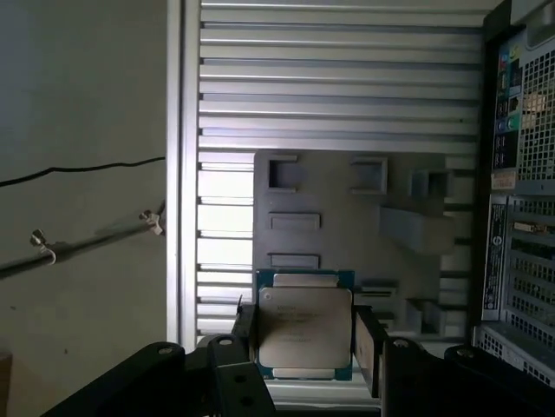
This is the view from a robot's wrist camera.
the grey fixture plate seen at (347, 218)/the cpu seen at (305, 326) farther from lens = grey fixture plate
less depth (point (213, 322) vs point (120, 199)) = point (213, 322)
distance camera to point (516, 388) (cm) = 8.6
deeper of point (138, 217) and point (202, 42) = point (138, 217)
